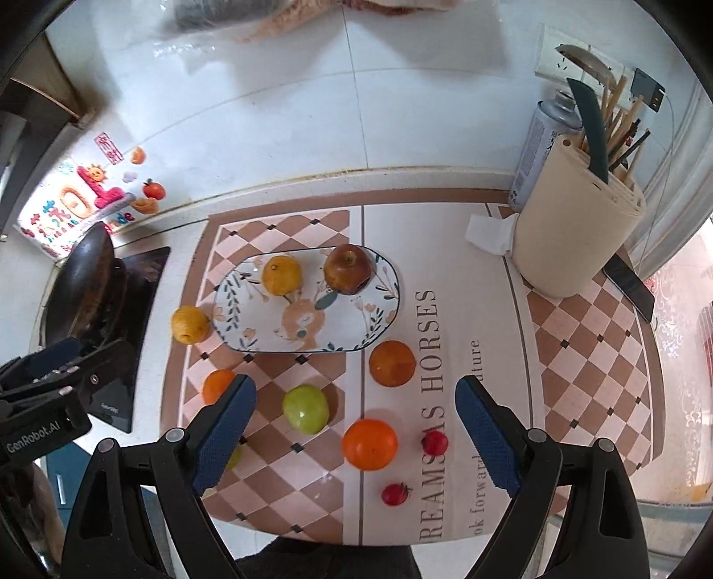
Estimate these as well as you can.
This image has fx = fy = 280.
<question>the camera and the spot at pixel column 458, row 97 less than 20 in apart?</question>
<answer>Yes</answer>
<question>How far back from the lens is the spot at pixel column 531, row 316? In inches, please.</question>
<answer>Roughly 13.7 in</answer>
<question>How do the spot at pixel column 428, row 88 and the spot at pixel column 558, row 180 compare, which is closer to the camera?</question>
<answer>The spot at pixel column 558, row 180</answer>
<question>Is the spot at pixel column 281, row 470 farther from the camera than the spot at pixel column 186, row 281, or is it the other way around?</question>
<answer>The spot at pixel column 186, row 281</answer>
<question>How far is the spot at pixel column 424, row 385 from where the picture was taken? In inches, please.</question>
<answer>Roughly 13.2 in</answer>
